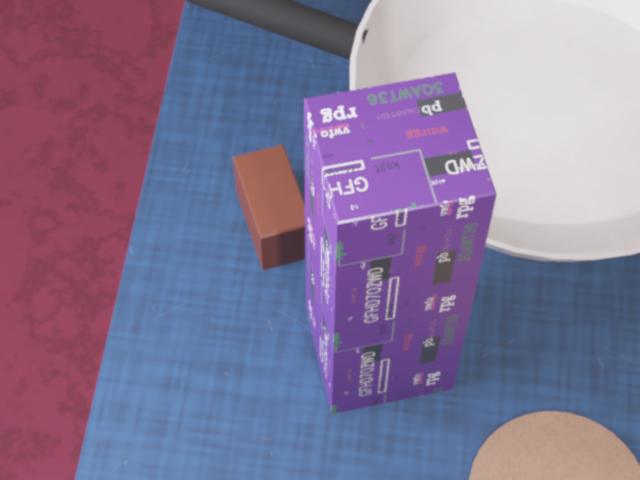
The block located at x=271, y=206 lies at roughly 0.724 m from the camera.
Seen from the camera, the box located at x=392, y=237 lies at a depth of 0.552 m.
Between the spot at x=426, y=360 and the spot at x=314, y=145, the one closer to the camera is the spot at x=314, y=145.
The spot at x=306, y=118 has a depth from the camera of 0.568 m.
